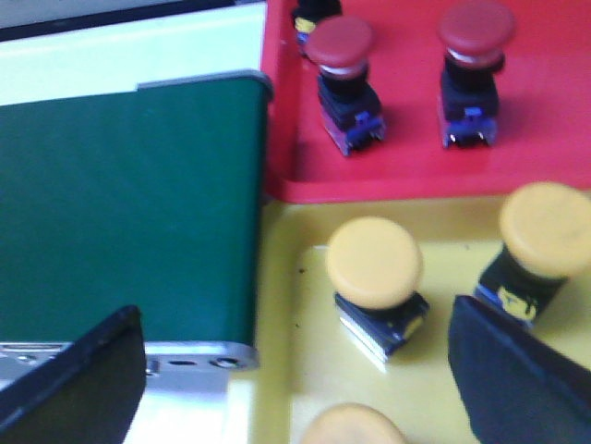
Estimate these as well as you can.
What forward advance puts the fingertips level with the yellow button at x=374, y=259 (meters)? Roughly is fine. 0.06 metres
alignment move for the red button at x=342, y=41 (meters)? Roughly is fine. 0.02 metres right / 0.07 metres up
Is it a move to the right to line the TCP up with the yellow button at x=374, y=259? (yes/no) yes
The red tray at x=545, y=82 — left of the gripper or not? (yes/no) no
How far past the fingertips, in the pointing direction, is the red tray (meters)? Roughly is fine. 0.22 metres
how far forward must the claw go to be level with the red button at x=342, y=41
Use meters. Roughly is fine. 0.17 metres
